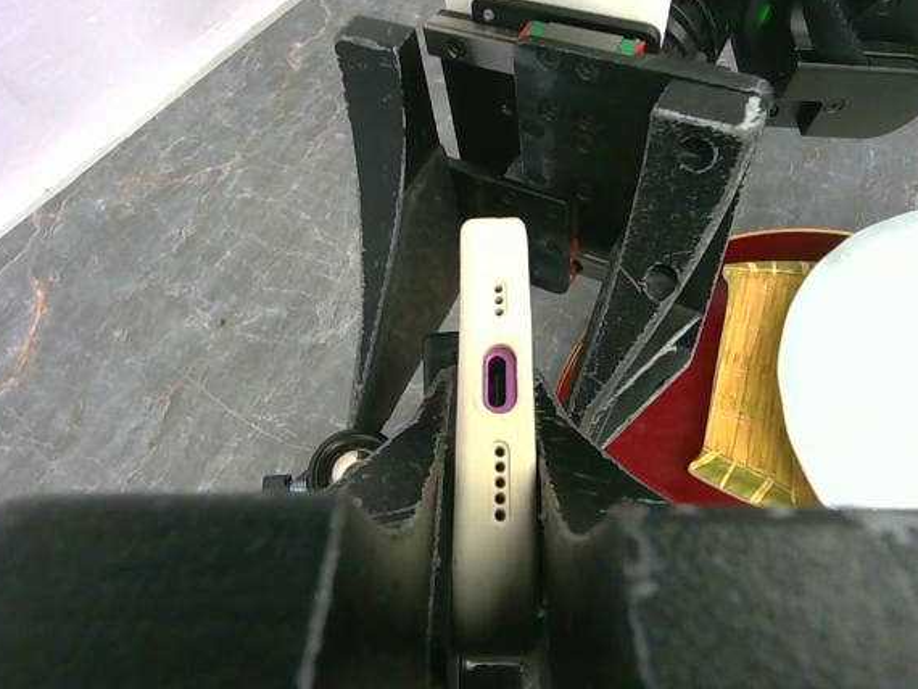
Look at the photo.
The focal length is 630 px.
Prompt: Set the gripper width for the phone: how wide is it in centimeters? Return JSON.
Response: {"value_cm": 1.2}

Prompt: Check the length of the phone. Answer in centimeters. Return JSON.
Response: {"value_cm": 6.8}

